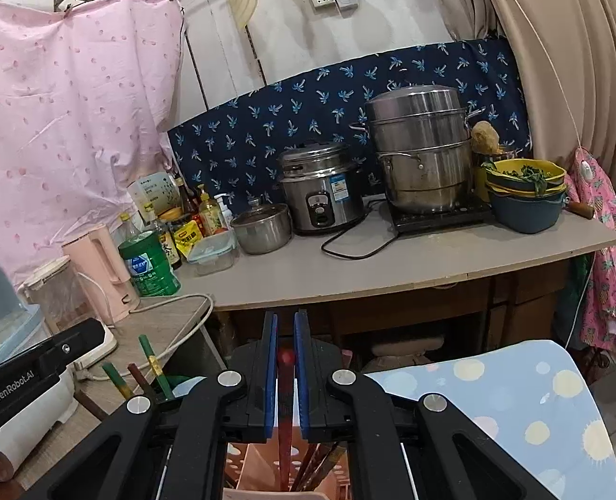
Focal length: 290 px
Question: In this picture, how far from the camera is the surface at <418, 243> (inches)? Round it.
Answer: Depth: 27 inches.

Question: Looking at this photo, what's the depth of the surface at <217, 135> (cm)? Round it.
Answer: Somewhere near 109 centimetres.

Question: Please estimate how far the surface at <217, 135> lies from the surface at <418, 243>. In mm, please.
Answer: About 876 millimetres.

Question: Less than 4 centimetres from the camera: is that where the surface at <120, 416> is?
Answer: No.

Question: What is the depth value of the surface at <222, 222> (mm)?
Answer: That's 1067 millimetres.

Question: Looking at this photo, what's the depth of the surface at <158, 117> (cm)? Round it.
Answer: Depth: 100 centimetres.

